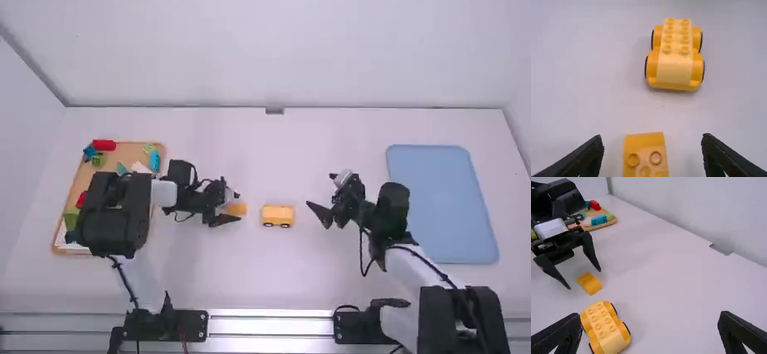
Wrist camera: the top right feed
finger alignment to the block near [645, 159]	Left: 1cm, down: 2cm
